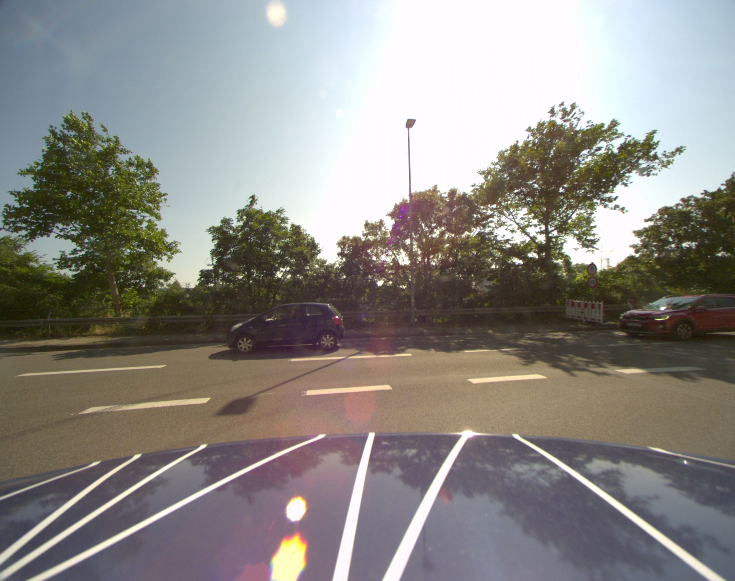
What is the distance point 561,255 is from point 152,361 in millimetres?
22484

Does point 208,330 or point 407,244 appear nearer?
point 208,330

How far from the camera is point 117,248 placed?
554 inches

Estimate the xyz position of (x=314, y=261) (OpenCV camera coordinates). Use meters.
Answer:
(-3.11, -1.71, 16.72)

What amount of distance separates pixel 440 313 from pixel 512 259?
824 centimetres

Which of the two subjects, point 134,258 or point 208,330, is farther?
point 134,258

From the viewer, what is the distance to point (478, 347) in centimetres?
950

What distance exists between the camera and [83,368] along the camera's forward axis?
7888 millimetres

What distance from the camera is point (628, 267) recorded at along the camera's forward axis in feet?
59.0

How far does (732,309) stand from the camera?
9.66 meters

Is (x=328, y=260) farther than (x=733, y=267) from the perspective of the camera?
No

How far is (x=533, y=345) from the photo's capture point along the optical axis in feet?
31.7

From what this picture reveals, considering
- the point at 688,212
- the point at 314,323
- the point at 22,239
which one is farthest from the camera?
the point at 688,212

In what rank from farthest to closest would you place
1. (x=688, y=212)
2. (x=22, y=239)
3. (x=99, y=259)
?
(x=688, y=212)
(x=99, y=259)
(x=22, y=239)

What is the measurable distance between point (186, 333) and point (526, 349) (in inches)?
556

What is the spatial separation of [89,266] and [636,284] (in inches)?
1263

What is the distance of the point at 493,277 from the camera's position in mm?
17481

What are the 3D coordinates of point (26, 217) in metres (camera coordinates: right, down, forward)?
(-13.40, -2.86, 11.28)

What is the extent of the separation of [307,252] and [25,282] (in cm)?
1533

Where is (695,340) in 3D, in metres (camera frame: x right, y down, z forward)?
(11.86, 1.79, 9.90)

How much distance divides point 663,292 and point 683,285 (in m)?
3.93

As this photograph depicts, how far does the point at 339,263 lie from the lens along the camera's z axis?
1563 cm

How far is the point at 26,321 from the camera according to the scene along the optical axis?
41.7ft
